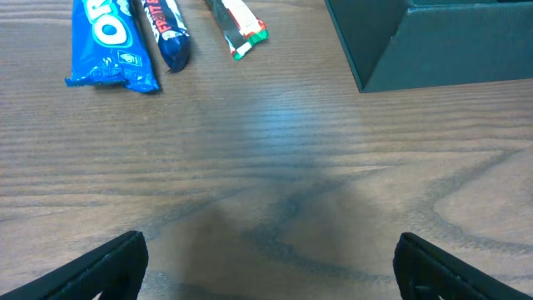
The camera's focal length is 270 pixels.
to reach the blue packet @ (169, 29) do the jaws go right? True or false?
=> false
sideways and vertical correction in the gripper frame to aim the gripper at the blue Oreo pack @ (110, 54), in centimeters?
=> 11.5 centimeters left; 4.9 centimeters up
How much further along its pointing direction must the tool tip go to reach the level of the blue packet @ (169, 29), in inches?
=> 6.4 inches
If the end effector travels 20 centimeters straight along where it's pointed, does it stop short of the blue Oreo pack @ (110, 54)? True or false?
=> false
